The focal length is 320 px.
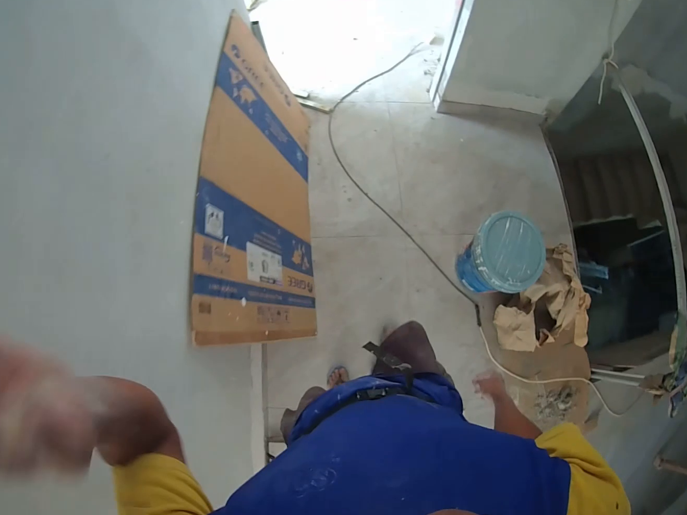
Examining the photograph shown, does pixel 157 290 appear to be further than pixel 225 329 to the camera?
No

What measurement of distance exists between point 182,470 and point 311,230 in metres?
1.282

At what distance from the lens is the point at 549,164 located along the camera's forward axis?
157.9 cm

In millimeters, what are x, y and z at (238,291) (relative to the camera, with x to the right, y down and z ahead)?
(-286, 94, 846)

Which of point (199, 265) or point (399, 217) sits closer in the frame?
point (199, 265)

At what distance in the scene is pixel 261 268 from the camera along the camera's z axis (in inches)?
38.76

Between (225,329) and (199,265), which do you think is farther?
(225,329)

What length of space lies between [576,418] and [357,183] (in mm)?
1744

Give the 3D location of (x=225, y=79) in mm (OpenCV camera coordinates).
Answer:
(-355, -561, 839)

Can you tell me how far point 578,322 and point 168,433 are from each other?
4.963 feet

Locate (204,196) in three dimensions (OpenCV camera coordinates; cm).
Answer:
(-34.5, -15.3, 73.8)

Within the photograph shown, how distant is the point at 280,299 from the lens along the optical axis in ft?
3.579

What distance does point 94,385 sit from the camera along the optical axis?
0.156 meters

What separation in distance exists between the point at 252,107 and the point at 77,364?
969 mm

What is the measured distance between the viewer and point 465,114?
1606 millimetres

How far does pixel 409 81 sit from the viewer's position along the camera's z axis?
1.700m

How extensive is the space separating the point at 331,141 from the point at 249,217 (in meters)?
0.854

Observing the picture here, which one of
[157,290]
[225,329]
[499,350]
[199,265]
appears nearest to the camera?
[157,290]

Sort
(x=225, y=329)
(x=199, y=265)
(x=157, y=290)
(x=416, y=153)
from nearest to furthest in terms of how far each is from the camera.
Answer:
1. (x=157, y=290)
2. (x=199, y=265)
3. (x=225, y=329)
4. (x=416, y=153)

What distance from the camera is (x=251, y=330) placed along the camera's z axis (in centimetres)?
88.3

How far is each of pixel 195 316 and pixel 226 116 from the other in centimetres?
58.1

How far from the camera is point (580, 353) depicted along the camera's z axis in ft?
4.268

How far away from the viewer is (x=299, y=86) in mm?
1676
